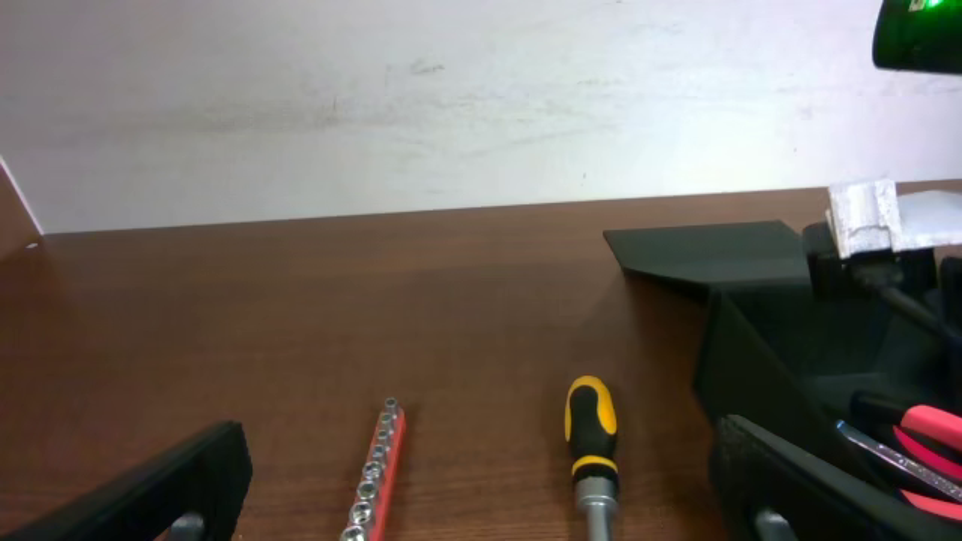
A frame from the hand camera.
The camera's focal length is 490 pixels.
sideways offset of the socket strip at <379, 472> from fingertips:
Left: 0.056 m.
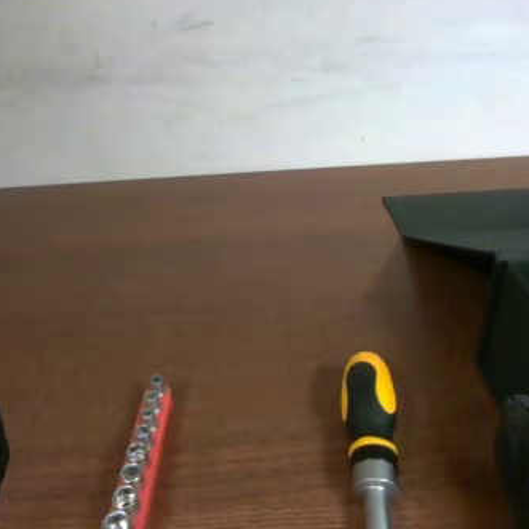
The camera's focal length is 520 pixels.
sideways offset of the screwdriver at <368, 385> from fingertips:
Right: 0.064 m.
